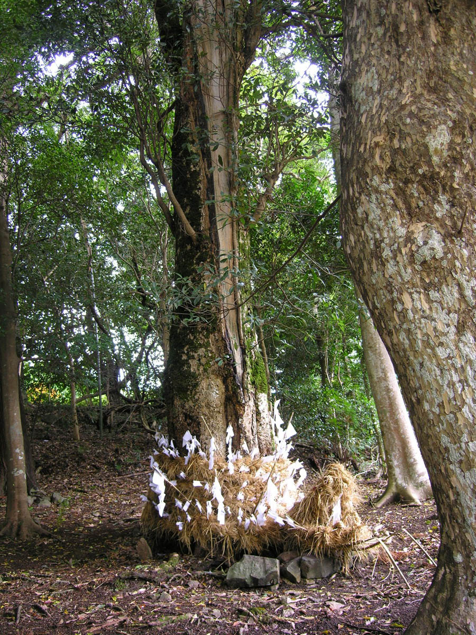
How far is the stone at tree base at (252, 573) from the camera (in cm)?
323.6
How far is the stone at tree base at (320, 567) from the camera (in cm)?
330.9
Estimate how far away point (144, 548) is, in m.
3.896
